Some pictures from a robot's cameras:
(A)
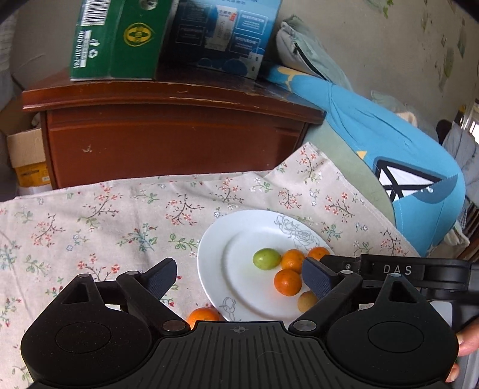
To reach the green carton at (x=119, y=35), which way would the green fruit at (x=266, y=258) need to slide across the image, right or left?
left

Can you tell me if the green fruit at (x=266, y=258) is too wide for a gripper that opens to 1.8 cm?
yep

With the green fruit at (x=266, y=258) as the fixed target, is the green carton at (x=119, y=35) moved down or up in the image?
down

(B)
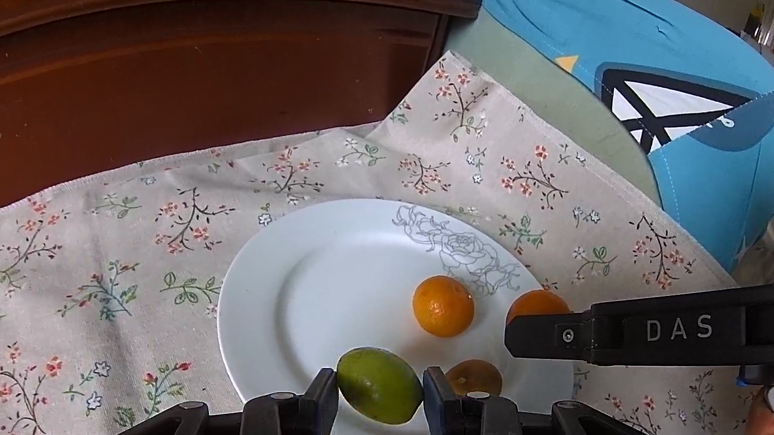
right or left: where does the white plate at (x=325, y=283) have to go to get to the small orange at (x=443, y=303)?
right

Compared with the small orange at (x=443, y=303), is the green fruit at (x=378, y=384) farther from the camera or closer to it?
closer

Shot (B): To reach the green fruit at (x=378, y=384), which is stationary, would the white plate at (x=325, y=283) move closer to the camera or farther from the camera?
closer

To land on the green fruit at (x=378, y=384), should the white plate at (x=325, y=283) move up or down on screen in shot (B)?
down

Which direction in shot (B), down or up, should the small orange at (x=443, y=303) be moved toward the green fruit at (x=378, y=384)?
down

